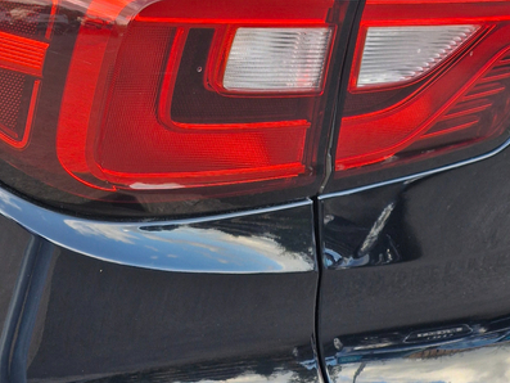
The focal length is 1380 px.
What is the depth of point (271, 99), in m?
1.063
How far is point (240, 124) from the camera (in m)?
1.065
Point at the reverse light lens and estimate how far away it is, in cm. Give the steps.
Position in the image: (407, 52)
Opposite edges: (360, 68), (475, 28)
Size in the image = √((475 - 360)² + (68 - 28)²) = 122 px
Physical size ≈ 9.6 cm
Distance = focal length · physical size / size in the image = 1380 · 9.6 / 122 = 108.6 cm
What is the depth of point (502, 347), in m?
1.213
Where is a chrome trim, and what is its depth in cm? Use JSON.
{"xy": [108, 234], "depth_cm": 106.2}
